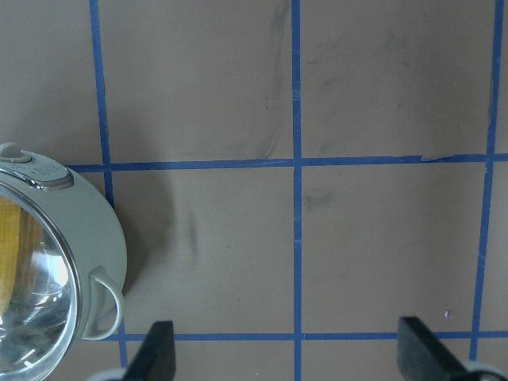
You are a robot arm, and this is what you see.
<question>Tell me the sideways distance I'd have to cover to line up with the lid at [37, 279]. (Unit: cm) No need to be exact.</question>
<answer>28 centimeters left.</answer>
<question>how far forward along the approach axis is the lid at [37, 279] relative to the finger tips
(Unit: cm) No need to be exact.</question>
<answer>28 centimeters.</answer>
